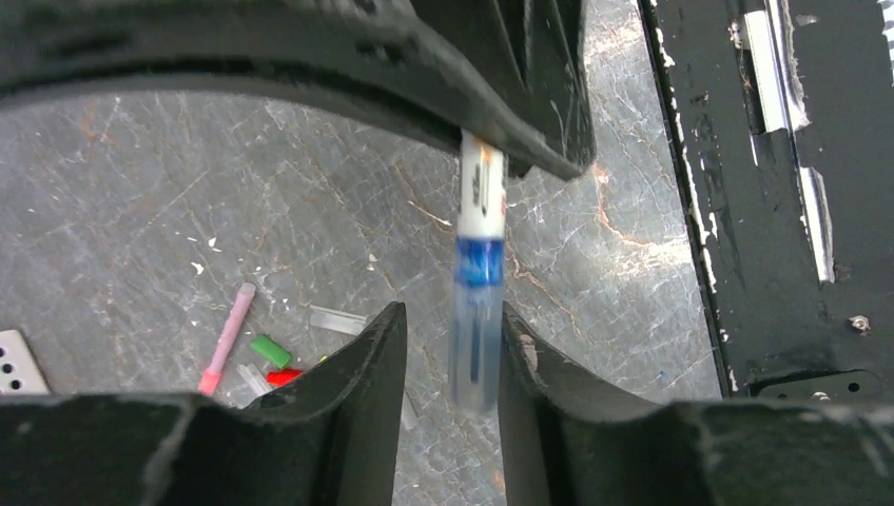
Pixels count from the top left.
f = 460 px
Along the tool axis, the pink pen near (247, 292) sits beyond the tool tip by 11.7 centimeters.
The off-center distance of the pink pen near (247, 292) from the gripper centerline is 15.4 centimeters left.
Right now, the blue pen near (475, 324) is 4.3 centimeters from the gripper tips.
